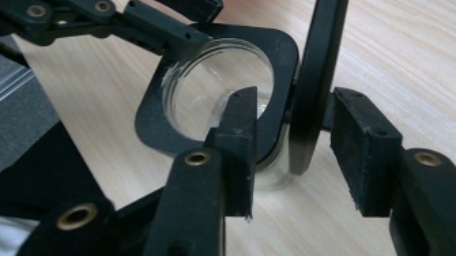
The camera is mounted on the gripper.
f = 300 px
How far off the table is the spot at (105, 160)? ~0.0 cm
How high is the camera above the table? ~20.7 cm
